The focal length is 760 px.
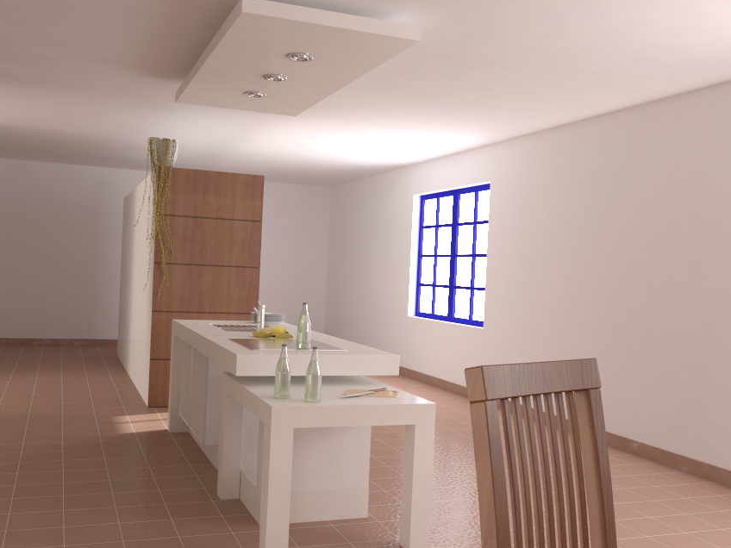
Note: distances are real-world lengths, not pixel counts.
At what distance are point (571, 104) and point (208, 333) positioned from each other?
10.3ft

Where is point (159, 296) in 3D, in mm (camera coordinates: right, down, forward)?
(-1711, 189, 6285)

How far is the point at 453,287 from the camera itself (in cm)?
823

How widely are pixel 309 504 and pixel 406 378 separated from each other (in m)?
5.24

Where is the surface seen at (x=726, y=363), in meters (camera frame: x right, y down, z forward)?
(2.22, 0.55, 4.78)

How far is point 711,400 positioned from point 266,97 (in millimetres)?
3491

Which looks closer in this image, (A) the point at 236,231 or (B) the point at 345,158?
(A) the point at 236,231

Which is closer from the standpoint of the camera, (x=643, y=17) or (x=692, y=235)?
(x=643, y=17)

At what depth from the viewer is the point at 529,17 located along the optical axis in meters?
3.82

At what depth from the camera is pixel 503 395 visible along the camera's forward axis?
1.25 metres

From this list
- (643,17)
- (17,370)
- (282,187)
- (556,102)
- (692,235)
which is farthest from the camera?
(282,187)

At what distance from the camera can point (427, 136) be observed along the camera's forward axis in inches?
282

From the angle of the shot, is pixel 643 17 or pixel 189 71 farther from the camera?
pixel 189 71

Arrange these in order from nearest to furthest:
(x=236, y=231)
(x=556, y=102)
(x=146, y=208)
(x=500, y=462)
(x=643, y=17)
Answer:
(x=500, y=462) → (x=643, y=17) → (x=556, y=102) → (x=236, y=231) → (x=146, y=208)

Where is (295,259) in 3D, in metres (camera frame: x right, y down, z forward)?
(-1.07, -0.22, 11.62)

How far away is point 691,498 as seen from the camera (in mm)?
4401

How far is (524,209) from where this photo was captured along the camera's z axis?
6887 millimetres

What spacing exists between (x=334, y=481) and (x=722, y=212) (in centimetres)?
300

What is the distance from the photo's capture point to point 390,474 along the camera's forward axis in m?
4.57

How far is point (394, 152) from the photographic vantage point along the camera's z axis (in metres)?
8.16

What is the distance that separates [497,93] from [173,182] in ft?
8.95

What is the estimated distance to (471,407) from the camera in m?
1.23

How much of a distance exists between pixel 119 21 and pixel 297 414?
2.44 meters
